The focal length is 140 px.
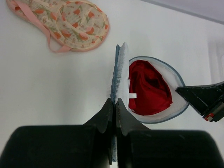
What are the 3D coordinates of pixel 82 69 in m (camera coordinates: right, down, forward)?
(-0.095, -0.046, 0.421)

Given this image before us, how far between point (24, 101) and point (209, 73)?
2.227 feet

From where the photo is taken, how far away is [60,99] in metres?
0.385

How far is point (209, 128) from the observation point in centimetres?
50.9

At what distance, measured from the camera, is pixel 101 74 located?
43.4 cm

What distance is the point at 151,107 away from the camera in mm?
304

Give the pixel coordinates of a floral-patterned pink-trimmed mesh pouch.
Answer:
[70,25]

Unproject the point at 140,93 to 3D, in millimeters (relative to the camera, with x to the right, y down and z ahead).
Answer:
(59, 22, 304)

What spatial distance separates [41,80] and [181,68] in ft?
1.615

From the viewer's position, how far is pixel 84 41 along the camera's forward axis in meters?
0.416

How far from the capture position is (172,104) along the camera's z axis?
32.5 cm

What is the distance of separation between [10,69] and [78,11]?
0.252 meters

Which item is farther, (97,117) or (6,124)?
(6,124)

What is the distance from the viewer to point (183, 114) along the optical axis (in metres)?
0.488

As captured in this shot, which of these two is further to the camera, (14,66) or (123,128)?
(14,66)

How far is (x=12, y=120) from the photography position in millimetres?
343

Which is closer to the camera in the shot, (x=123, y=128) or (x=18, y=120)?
(x=123, y=128)

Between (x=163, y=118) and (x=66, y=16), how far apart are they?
38.7 cm
